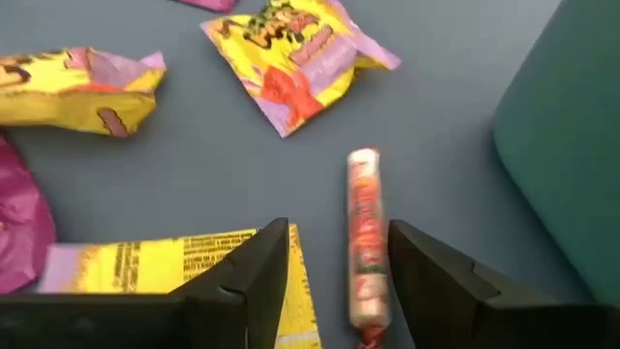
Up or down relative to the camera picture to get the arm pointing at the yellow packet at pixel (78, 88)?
Up
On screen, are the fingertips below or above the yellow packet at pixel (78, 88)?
Below
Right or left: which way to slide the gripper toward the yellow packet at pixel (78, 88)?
Left
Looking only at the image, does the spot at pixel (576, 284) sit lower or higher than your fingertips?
Lower
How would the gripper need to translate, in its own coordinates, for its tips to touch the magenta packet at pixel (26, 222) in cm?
Left 10 centimetres, then up 1 centimetre, then back 1 centimetre
